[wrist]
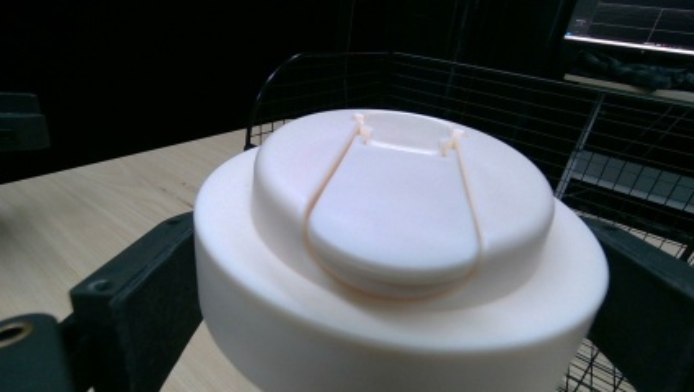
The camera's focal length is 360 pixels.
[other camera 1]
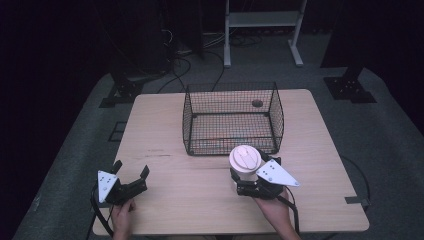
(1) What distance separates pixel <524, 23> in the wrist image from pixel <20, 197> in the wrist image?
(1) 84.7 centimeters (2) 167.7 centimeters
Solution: (2) 167.7 centimeters
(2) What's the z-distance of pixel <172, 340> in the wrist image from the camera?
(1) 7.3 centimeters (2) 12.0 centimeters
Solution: (1) 7.3 centimeters
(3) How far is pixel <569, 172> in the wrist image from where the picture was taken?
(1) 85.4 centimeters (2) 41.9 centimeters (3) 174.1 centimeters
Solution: (3) 174.1 centimeters
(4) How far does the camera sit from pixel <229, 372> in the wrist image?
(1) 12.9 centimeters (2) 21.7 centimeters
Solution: (2) 21.7 centimeters
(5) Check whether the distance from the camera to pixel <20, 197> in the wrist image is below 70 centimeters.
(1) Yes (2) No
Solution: (1) Yes
